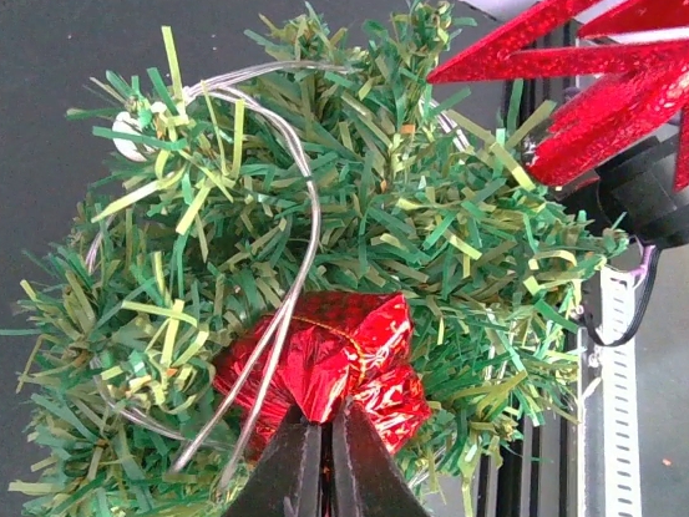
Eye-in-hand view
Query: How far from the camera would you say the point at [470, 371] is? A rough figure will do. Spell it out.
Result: thirteen centimetres
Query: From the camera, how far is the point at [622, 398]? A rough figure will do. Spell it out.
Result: forty-seven centimetres
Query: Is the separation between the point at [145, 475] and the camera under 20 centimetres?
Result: yes
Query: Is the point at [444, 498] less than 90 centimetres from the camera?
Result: yes
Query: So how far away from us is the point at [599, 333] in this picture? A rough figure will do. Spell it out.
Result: forty-eight centimetres
